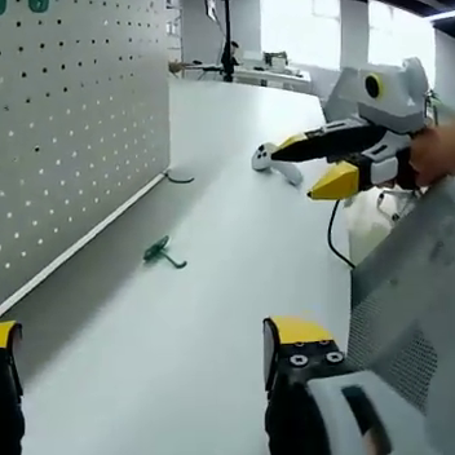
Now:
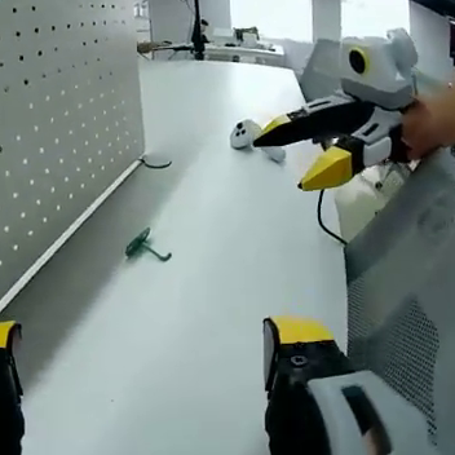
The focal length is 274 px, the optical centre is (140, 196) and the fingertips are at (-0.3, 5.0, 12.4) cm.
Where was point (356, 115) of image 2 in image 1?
[367, 137]
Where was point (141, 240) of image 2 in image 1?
[160, 247]
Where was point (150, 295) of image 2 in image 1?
[163, 301]
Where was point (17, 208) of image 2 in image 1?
[29, 216]
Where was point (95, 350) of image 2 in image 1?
[101, 350]
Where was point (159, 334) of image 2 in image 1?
[169, 336]
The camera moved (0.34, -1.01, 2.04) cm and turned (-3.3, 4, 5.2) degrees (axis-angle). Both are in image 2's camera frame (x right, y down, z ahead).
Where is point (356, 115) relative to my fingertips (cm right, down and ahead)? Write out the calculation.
Match in image 1: (367, 137)
Lens distortion: too large to triangulate
Estimated depth ≈ 20.4 cm
Right of the camera ≈ 21.8 cm
Down from the camera ≈ -8.2 cm
From the fingertips = (right, down, depth) - fingertips = (21.8, -8.2, 20.4) - (-0.3, 5.0, 12.4) = (22.1, -13.2, 8.0) cm
Is that point where the fingertips would close? no
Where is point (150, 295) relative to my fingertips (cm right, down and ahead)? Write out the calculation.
Match in image 1: (163, 301)
Lens distortion: too large to triangulate
Estimated depth ≈ 27.1 cm
Right of the camera ≈ 1.0 cm
Down from the camera ≈ 10.2 cm
From the fingertips = (right, down, depth) - fingertips = (1.0, 10.2, 27.1) - (-0.3, 5.0, 12.4) = (1.3, 5.2, 14.7) cm
Is that point where the fingertips would close? no
